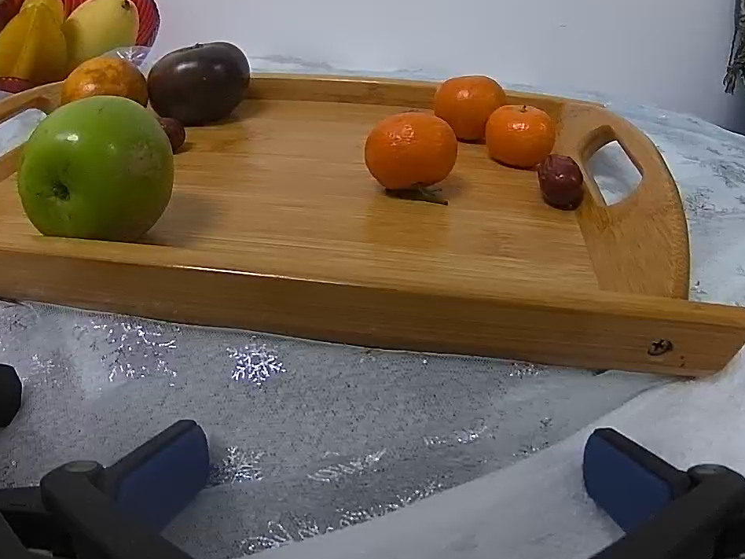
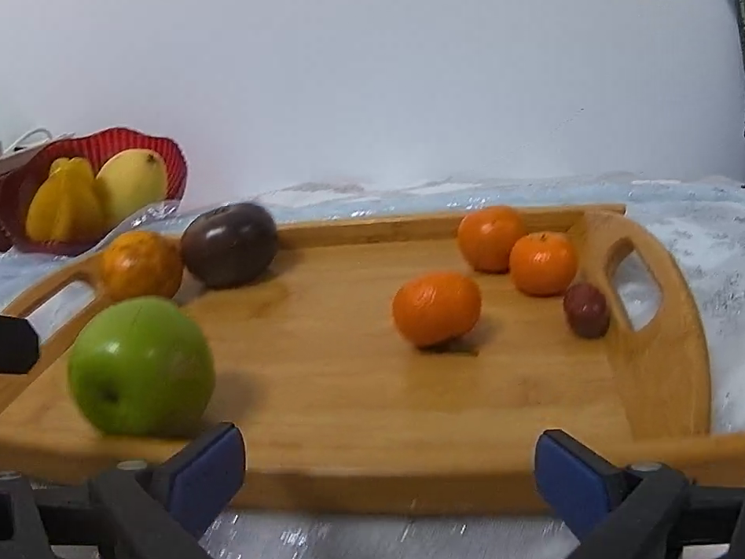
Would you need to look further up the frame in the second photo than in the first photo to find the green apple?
no

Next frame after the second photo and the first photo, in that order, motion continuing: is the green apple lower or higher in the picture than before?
higher

